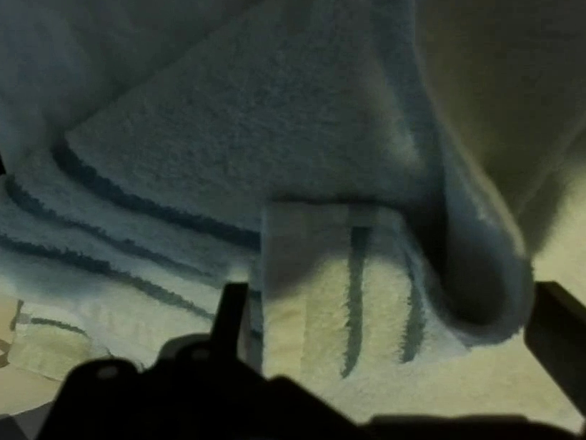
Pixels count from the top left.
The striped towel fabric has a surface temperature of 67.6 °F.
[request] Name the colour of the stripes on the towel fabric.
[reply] Dark blue-grey
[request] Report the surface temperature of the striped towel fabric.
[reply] The striped towel fabric has a surface temperature of 67.6 °F.
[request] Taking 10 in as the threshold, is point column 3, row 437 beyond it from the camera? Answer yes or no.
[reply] Yes
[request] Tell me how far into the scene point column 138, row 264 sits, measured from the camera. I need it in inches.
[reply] The camera is 8.2 in from point column 138, row 264.
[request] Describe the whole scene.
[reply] A pale, fuzzy towel with dark stripes lies rumpled, with one striped corner folded over near the middle. Black gripper parts reach in along the bottom and right edges. The upper part is in bluish shadow, while the lower part is lit with a warmer, yellowish light.
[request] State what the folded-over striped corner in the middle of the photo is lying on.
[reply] Pale towel fabric
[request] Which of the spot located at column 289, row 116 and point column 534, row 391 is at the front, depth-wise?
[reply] Going with the spot located at column 289, row 116.
